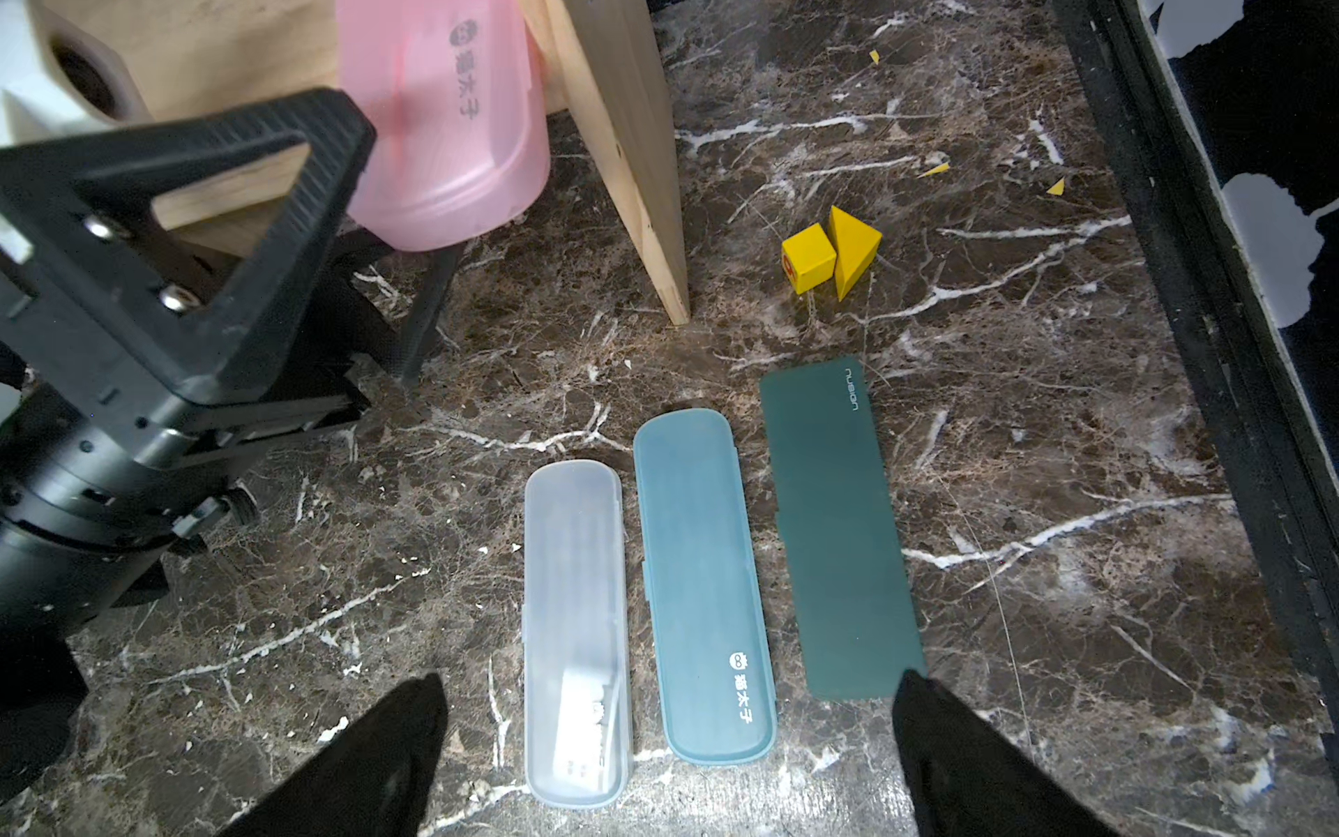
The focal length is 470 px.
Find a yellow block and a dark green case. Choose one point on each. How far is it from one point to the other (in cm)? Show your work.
Yellow block: at (806, 251), depth ≈ 33.5 cm
Dark green case: at (834, 518), depth ≈ 30.2 cm
Difference across the image ≈ 17.2 cm
Depth difference = 33.5 - 30.2 = 3.3 cm
Distance = sqrt(difference across the image^2 + depth difference^2) = sqrt(17.2^2 + 3.3^2) = 17.5 cm
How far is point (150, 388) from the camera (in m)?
0.12
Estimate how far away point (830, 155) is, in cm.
37.7
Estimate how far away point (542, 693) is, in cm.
33.4
